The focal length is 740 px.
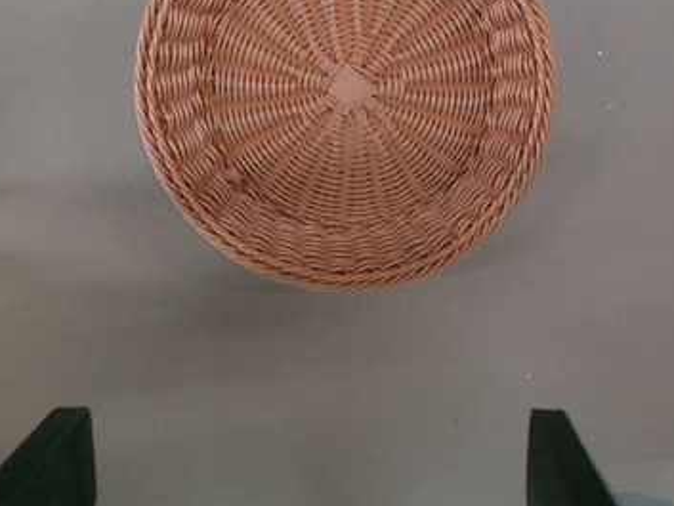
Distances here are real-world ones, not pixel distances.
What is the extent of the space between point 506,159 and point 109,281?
33.1cm

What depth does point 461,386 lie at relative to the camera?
0.641 meters

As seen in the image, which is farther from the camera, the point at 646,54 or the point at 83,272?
the point at 83,272

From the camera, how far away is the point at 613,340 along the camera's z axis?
627 mm

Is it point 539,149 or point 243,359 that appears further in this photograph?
point 243,359

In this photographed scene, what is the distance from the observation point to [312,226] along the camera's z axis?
57.9 centimetres

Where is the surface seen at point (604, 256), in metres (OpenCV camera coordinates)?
(0.221, 0.003, 0.603)

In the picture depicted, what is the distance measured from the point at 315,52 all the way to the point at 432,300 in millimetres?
223

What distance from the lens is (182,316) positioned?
622 mm

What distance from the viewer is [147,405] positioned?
2.128 ft

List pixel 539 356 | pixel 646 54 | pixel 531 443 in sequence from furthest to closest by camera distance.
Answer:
1. pixel 539 356
2. pixel 646 54
3. pixel 531 443

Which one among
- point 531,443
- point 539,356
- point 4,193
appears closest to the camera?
point 531,443

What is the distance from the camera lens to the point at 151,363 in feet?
2.087

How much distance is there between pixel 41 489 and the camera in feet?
0.431

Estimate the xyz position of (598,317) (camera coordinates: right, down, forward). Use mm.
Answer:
(220, 54, 620)

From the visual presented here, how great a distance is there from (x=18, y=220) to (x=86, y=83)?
0.412 ft

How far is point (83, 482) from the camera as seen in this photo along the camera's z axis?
0.501 ft

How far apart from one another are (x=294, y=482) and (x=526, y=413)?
210 mm

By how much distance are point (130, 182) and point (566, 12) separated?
1.186ft

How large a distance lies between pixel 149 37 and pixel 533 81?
267 mm

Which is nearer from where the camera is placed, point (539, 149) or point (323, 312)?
point (539, 149)

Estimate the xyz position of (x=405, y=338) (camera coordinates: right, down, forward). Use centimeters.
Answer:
(5.8, 7.1, 62.7)

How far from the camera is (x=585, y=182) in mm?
583
